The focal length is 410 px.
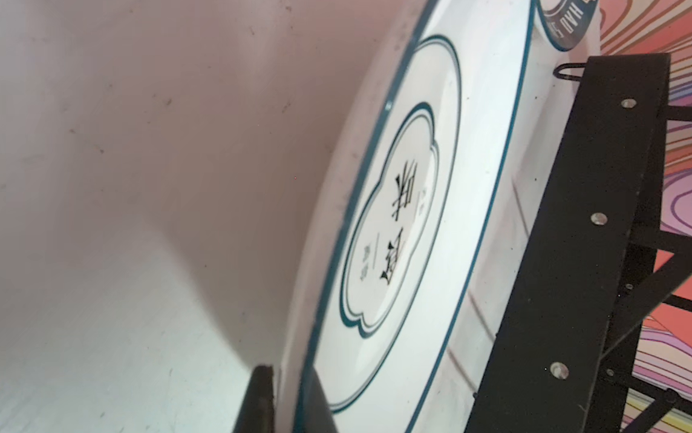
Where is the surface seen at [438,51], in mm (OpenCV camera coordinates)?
(28, -49, 128)

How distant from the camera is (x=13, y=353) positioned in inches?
3.48

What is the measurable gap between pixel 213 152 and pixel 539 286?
235 mm

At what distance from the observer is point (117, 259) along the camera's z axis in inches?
4.06

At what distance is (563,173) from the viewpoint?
316mm

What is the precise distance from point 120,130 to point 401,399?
16.3 cm

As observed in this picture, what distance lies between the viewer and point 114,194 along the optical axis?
3.87 inches

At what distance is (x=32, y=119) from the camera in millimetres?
79

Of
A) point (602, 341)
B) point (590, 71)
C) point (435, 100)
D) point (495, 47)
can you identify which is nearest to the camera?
point (435, 100)

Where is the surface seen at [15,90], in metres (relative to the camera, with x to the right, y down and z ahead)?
(-0.071, -0.025, 0.075)

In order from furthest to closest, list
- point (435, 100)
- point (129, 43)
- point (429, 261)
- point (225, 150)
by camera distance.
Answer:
point (429, 261)
point (435, 100)
point (225, 150)
point (129, 43)

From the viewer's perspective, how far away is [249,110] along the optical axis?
0.13 meters

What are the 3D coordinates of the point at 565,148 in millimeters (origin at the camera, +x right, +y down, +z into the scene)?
(158, -50, 326)

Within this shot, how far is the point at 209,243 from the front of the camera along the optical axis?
0.412ft

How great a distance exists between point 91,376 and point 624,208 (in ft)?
1.00

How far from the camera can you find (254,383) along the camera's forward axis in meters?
0.09

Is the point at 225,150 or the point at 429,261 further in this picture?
the point at 429,261

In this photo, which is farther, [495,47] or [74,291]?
[495,47]

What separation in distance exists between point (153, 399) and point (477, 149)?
0.17 m

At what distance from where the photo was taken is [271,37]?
126mm

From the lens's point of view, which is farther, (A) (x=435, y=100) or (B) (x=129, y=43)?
(A) (x=435, y=100)

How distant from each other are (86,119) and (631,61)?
38.9cm

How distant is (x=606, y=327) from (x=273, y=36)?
0.783 feet
